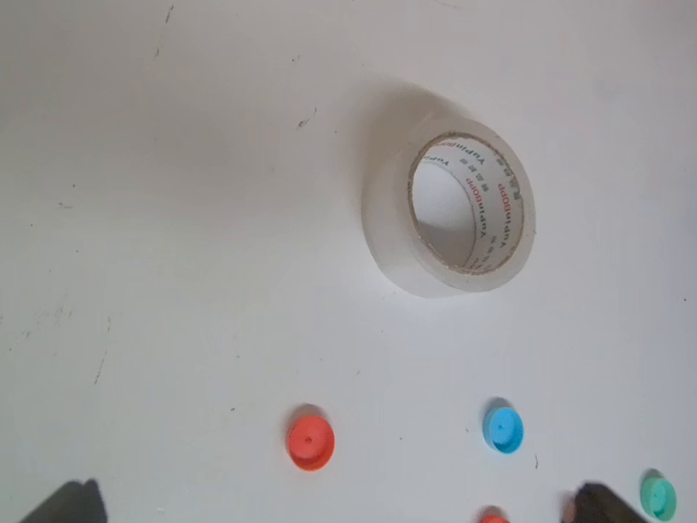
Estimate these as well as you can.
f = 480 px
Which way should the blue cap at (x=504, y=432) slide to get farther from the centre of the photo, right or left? right
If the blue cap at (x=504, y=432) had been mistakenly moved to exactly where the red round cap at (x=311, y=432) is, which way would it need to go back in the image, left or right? right
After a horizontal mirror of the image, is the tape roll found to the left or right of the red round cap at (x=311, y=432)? left
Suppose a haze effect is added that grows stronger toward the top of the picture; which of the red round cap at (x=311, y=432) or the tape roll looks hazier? the tape roll
